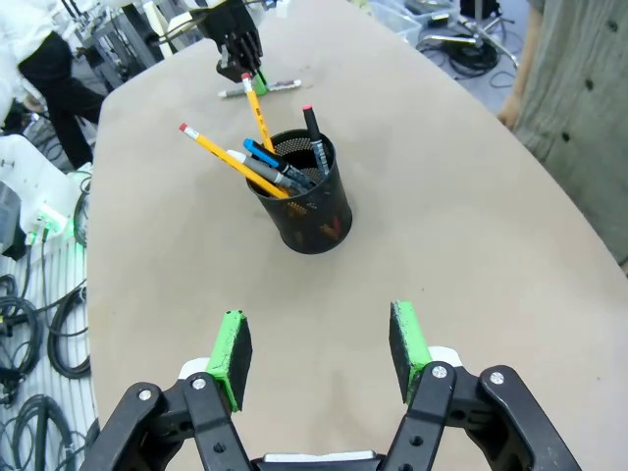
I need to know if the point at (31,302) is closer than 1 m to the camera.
Yes
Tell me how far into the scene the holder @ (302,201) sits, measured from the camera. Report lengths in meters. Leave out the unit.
0.295
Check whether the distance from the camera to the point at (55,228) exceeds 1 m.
No
